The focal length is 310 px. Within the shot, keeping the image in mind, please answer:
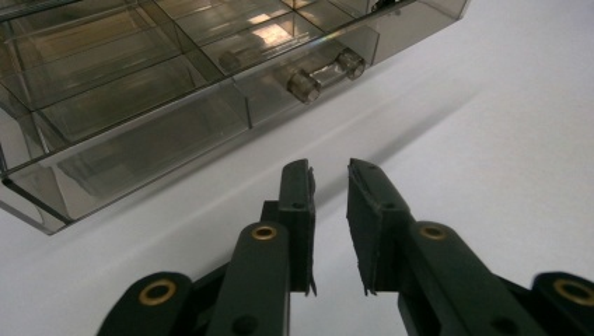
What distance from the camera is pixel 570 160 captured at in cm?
20.4

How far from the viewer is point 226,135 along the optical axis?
0.124m

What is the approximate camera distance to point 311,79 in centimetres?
12.2

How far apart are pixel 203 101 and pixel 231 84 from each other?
0.039 ft

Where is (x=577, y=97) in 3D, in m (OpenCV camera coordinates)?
(0.225, -0.057, 0.242)

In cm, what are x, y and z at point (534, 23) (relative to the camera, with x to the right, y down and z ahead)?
(24.5, -15.0, 31.1)

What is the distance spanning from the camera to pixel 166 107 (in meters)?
0.100

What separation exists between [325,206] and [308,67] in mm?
89

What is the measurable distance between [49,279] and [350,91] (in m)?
0.231

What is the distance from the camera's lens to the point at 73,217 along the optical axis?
10.1cm

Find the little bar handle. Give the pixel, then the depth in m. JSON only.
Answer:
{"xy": [325, 73], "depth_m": 0.129}

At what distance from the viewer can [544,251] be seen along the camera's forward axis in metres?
0.166

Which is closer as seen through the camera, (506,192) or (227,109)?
(227,109)

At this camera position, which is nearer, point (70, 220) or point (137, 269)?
point (70, 220)

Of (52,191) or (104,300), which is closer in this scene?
(52,191)

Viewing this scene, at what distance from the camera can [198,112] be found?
109 mm

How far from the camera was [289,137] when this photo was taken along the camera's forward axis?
219 millimetres

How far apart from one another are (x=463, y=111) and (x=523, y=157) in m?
0.053
